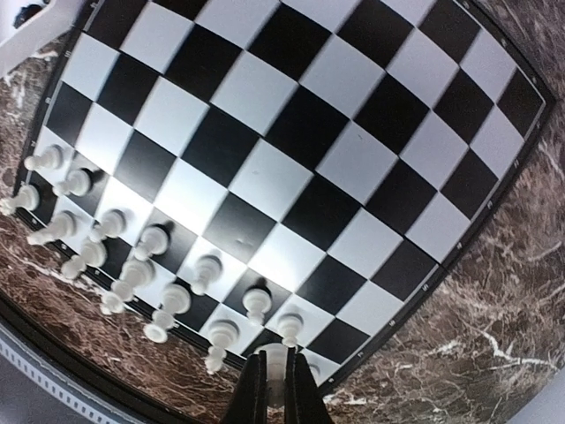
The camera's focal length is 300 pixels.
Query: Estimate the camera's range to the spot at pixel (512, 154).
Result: about 5.5in
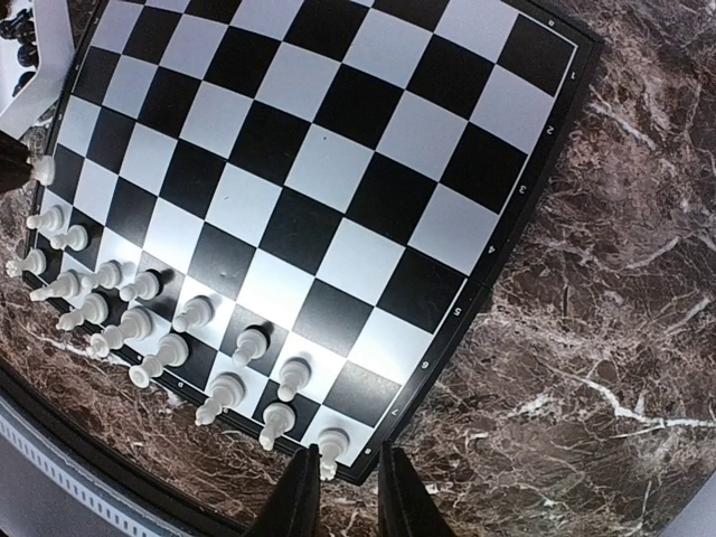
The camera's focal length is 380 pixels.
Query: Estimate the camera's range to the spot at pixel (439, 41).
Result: about 5.9in
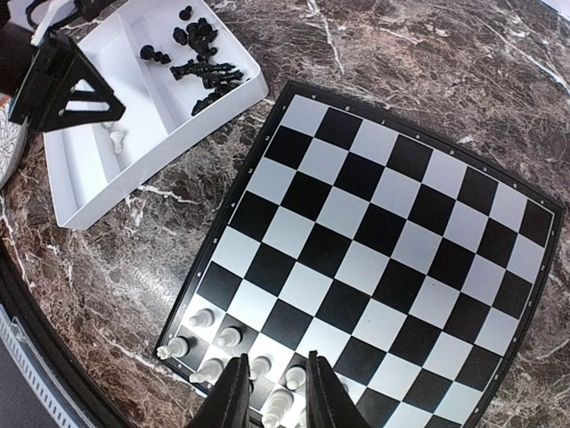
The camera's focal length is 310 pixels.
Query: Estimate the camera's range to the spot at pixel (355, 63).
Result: about 10.5in
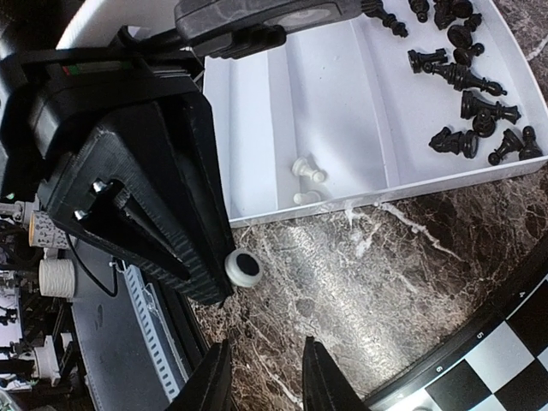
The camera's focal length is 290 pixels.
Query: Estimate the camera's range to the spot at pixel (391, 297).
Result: about 7.0in
